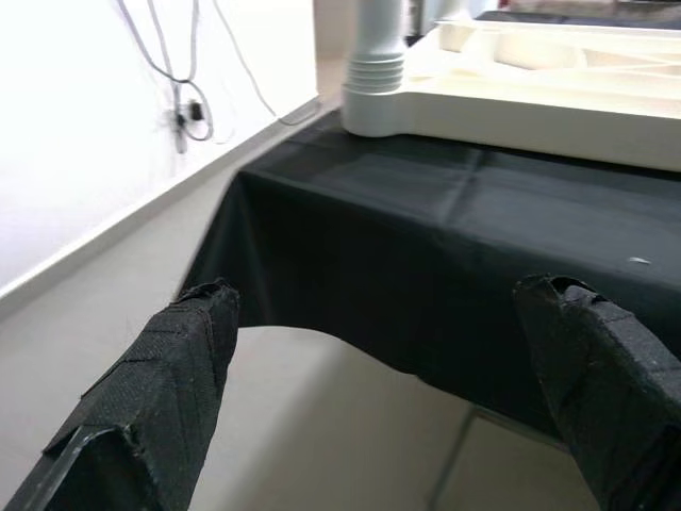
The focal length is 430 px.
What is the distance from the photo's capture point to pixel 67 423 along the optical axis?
6.1 centimetres

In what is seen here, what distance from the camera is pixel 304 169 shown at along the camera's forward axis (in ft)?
0.987

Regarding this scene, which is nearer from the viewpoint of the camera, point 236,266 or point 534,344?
point 534,344

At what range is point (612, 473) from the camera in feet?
0.232

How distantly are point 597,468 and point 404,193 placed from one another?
213 mm

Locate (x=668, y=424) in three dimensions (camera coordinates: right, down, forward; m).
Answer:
(0.046, 0.024, 0.060)

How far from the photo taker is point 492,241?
0.771ft

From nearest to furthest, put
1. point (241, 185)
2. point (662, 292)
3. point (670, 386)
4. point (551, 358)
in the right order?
point (670, 386), point (551, 358), point (662, 292), point (241, 185)

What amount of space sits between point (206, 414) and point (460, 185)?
23.5 cm

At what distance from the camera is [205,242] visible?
29.4 cm

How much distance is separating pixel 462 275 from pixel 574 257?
0.057 metres

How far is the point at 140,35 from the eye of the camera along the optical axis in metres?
1.253

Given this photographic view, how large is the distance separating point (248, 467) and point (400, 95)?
0.756 meters

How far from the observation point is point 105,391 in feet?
0.210

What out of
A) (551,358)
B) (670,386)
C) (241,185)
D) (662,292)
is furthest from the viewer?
(241,185)

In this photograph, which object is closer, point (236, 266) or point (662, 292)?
point (662, 292)

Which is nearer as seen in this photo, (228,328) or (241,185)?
(228,328)

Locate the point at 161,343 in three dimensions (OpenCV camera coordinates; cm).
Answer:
(-3.1, 1.6, 7.3)

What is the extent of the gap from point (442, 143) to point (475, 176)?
52 mm

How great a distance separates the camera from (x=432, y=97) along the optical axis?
0.309 m

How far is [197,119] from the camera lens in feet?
5.013

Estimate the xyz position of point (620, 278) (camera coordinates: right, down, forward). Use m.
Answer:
(0.132, 0.014, 0.201)

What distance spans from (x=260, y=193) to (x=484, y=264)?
156 millimetres
